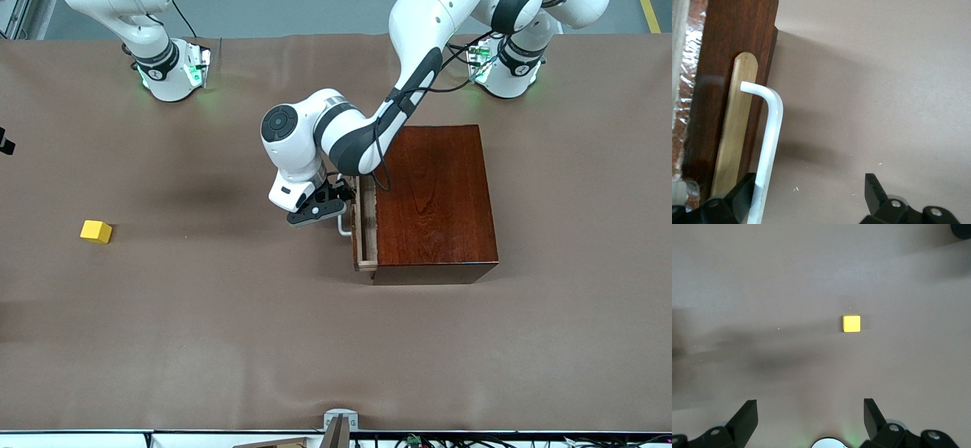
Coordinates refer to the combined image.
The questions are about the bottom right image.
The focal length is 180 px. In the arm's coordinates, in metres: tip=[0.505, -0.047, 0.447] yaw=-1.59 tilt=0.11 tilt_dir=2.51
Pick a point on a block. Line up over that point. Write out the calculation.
Block: pixel (852, 323)
Spot straight below the gripper: (826, 326)
Offset right in the image ≈ 0.079 m
Offset up in the image ≈ 0.019 m
Image right, in the arm's axes = (cos(yaw), sin(yaw)) = (cos(-1.59), sin(-1.59)) = (-0.019, -1.000)
Image up, in the arm's axes = (-sin(yaw), cos(yaw)) = (1.000, -0.019)
Move = offset right * image right + offset up * image up = 0.079 * (-0.019, -1.000) + 0.019 * (1.000, -0.019) = (0.017, -0.079) m
New position = tip + move = (0.505, -0.047) + (0.017, -0.079) = (0.522, -0.126) m
Distance to move = sqrt(0.017^2 + (-0.079)^2) = 0.081 m
Lined up to begin with (within 0.02 m)? 0.081 >= 0.02, so no
